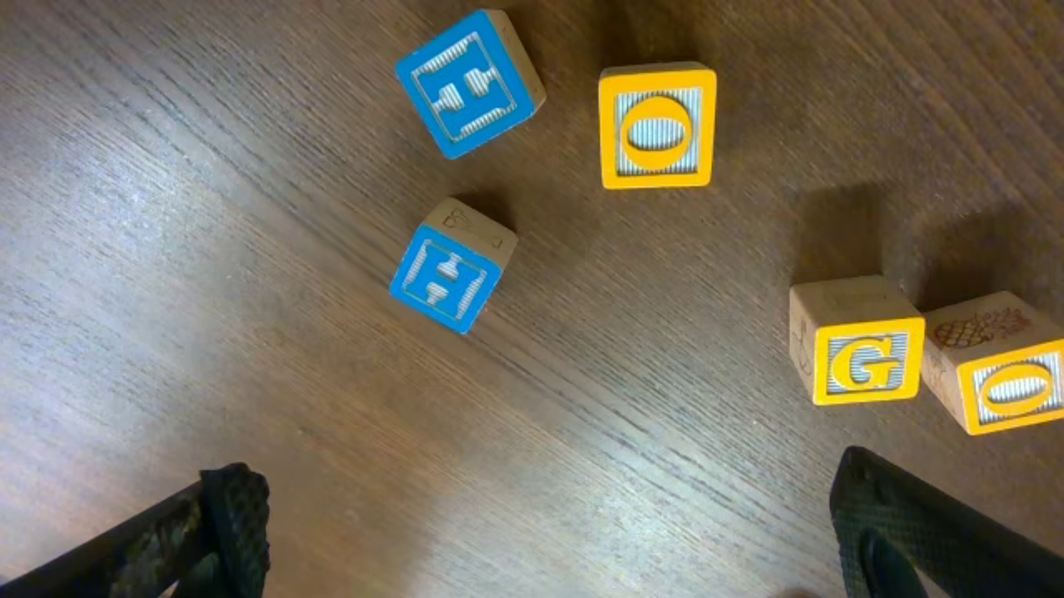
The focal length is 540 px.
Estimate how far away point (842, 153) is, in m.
0.168
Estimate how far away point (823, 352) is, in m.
0.167
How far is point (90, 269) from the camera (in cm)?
23.4
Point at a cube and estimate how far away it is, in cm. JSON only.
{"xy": [655, 97], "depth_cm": 14.0}
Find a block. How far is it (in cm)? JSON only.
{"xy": [855, 318], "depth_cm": 16.4}
